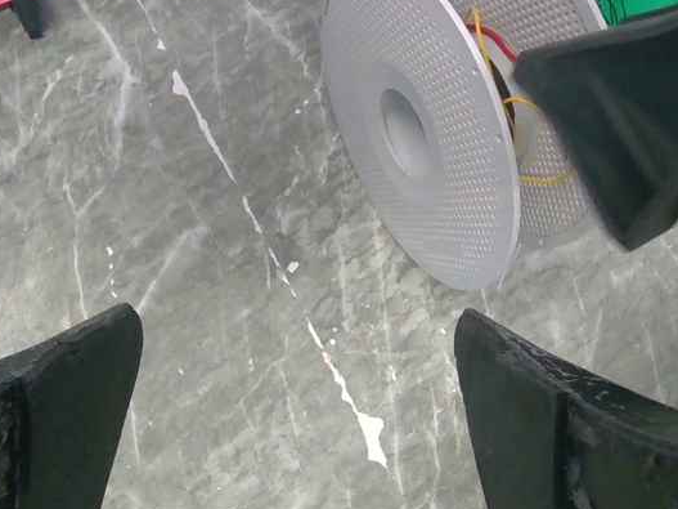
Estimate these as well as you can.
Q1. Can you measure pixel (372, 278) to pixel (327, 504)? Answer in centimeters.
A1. 15.7

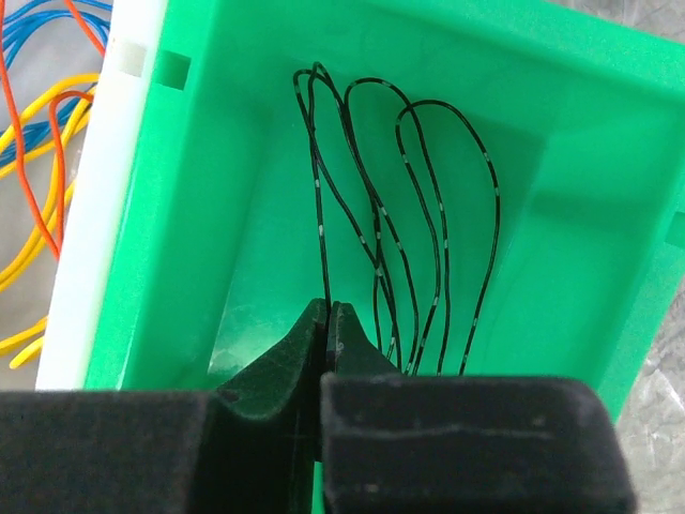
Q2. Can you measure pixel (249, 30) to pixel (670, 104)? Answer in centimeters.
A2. 9.6

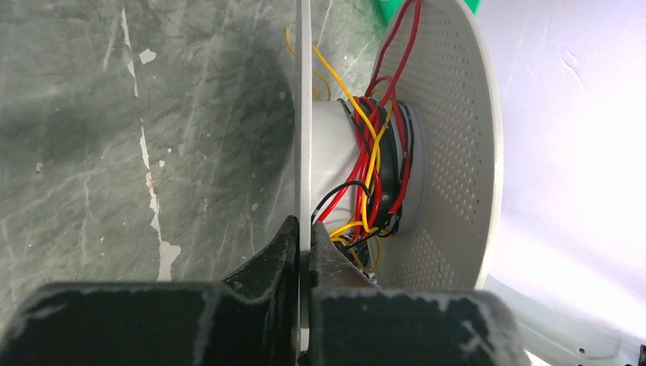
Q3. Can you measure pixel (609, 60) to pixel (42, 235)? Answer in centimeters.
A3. 76.1

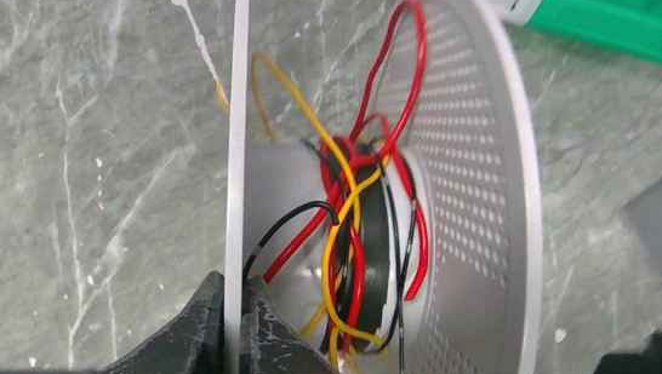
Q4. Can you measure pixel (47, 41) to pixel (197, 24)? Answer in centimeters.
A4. 10.7

